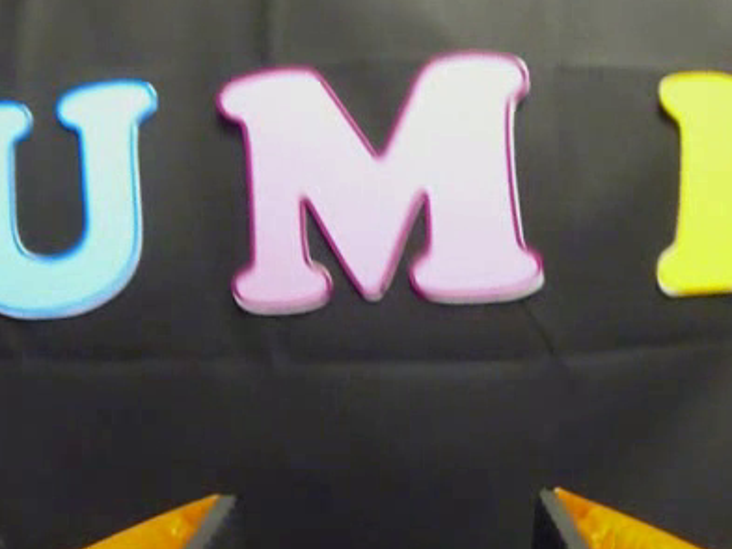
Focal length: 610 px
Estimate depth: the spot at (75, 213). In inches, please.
27.6 in

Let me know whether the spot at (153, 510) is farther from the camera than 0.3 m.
Yes

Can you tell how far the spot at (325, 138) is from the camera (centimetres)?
69.2 cm

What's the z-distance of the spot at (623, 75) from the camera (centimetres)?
67.3 cm

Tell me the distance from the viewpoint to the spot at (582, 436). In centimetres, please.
71.1 cm

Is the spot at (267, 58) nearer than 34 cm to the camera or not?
No

